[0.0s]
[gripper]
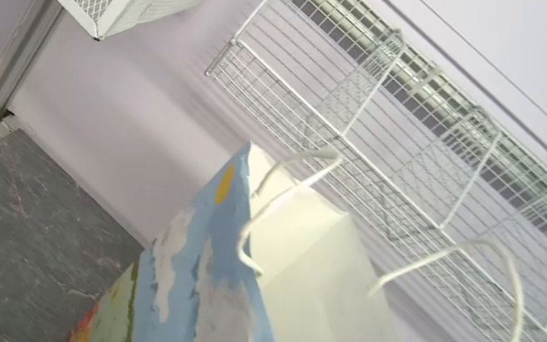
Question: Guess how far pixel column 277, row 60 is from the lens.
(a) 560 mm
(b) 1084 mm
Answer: a

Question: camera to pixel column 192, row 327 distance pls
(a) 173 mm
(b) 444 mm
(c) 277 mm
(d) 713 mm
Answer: c

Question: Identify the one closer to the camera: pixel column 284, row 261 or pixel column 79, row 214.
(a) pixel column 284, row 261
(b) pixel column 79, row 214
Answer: a

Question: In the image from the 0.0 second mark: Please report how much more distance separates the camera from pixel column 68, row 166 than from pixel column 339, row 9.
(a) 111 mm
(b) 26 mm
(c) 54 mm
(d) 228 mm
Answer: a

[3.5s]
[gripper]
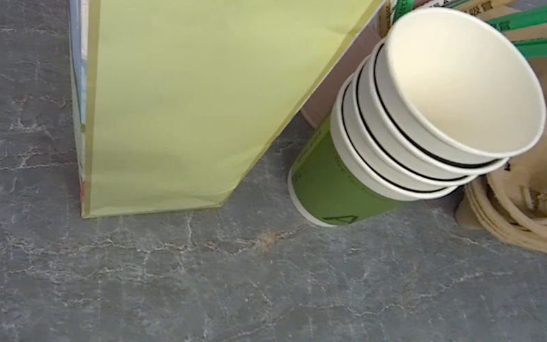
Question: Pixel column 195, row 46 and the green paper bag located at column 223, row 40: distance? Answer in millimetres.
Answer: 11 mm

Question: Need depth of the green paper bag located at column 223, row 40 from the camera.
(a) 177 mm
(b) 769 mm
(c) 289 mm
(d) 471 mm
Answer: a

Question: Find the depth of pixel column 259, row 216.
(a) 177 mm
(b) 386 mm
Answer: b

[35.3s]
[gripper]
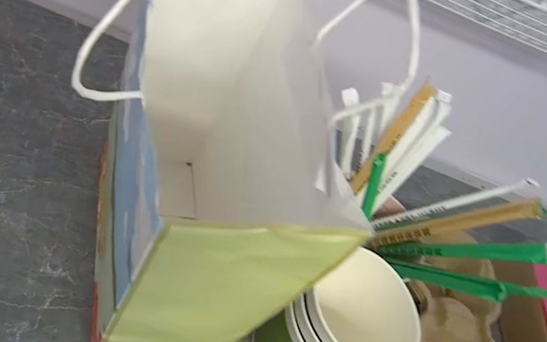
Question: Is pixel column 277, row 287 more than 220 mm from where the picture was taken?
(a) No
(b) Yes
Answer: b

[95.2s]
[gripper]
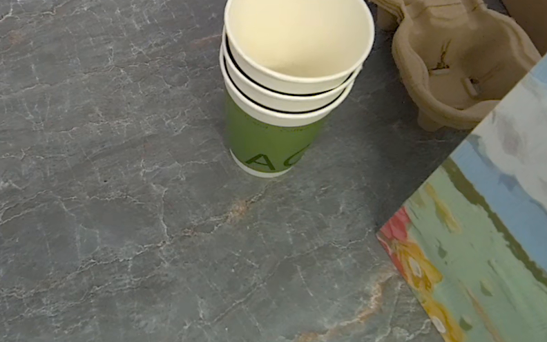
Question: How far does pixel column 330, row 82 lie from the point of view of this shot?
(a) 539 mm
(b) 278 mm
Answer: b

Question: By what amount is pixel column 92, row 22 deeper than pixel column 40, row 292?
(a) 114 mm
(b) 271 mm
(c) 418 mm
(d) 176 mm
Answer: a

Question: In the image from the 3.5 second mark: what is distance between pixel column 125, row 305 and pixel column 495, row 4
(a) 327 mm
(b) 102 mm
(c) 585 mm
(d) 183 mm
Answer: a

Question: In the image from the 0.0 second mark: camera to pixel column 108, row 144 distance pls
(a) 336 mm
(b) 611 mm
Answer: b

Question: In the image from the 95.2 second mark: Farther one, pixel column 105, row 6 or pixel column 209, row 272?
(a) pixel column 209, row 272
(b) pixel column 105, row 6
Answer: b

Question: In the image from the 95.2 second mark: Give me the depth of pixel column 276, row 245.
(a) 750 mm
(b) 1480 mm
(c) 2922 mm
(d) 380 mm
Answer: d

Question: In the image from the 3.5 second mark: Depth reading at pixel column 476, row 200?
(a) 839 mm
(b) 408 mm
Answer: b

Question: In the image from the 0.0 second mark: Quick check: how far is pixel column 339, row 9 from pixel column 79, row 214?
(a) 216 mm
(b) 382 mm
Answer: b

